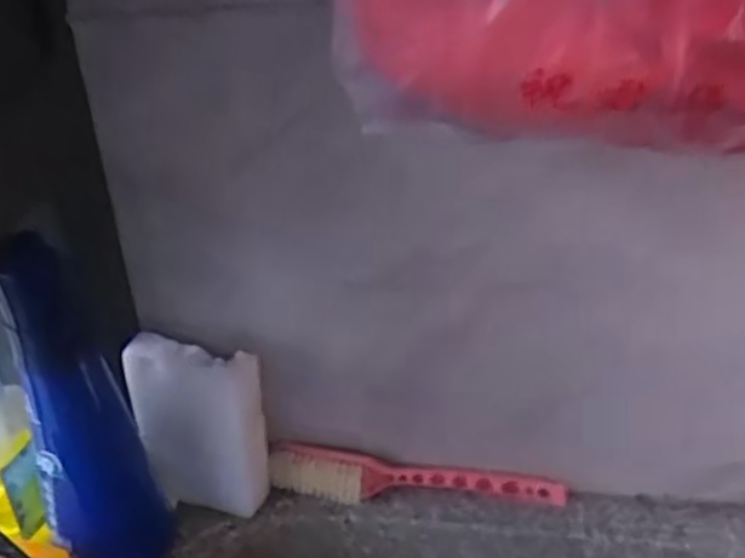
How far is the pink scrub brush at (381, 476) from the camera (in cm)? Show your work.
Edges: (267, 465), (561, 506)
Physical size parallel to the image plane ≈ 22.4 cm
Apparent size = √((561 − 267)² + (506 − 465)²) = 297 px
Focal length ≈ 860 px
Depth = focal length × physical size ÷ apparent size = 860 × 22.4 ÷ 297 = 64.9 cm
